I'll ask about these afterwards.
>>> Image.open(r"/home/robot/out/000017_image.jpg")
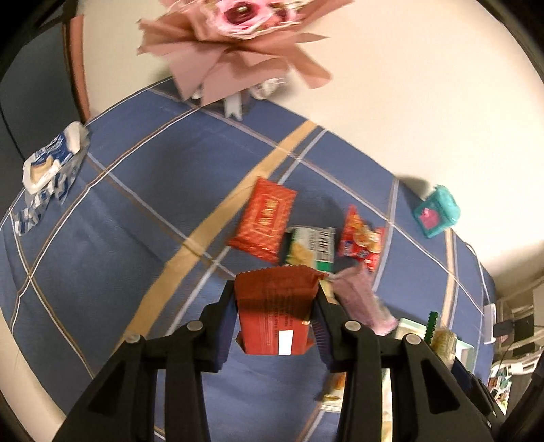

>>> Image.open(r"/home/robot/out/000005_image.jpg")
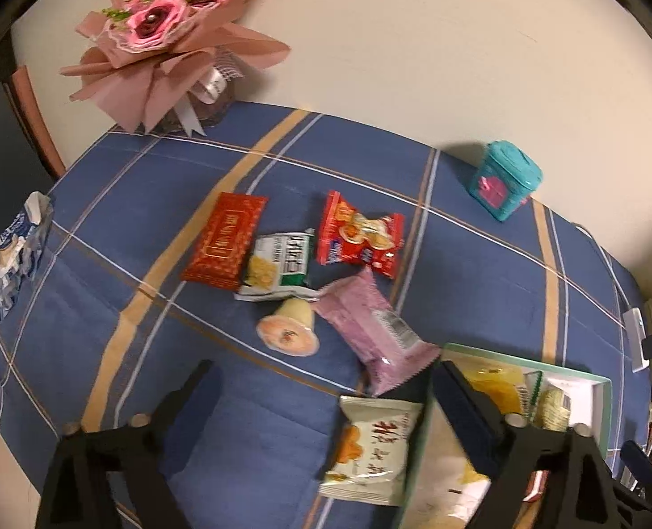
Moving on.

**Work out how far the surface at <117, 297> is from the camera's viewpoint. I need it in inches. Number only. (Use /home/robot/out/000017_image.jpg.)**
7

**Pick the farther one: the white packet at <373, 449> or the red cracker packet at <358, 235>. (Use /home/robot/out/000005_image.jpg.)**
red cracker packet

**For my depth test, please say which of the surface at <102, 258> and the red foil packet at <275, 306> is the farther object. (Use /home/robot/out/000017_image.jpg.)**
surface at <102, 258>

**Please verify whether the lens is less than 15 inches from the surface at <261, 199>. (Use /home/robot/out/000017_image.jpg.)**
Yes

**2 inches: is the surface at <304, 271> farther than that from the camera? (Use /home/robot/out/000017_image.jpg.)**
Yes

